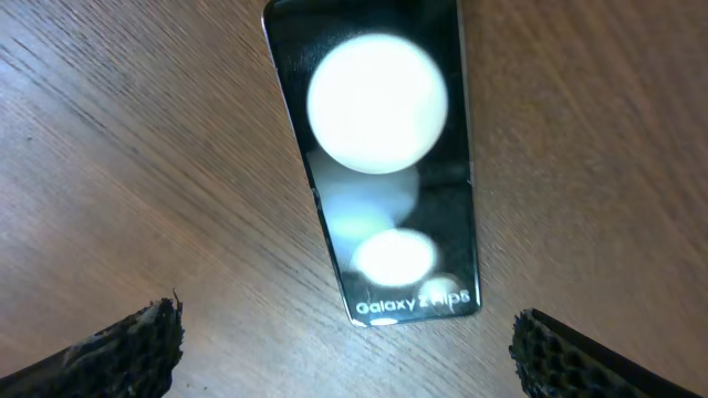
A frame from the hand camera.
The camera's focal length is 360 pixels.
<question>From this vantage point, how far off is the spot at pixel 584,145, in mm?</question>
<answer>152 mm</answer>
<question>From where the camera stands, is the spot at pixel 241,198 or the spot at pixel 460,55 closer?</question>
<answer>The spot at pixel 460,55</answer>
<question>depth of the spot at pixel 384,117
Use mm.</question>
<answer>145 mm</answer>
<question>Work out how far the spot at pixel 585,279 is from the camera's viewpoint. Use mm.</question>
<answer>181 mm</answer>
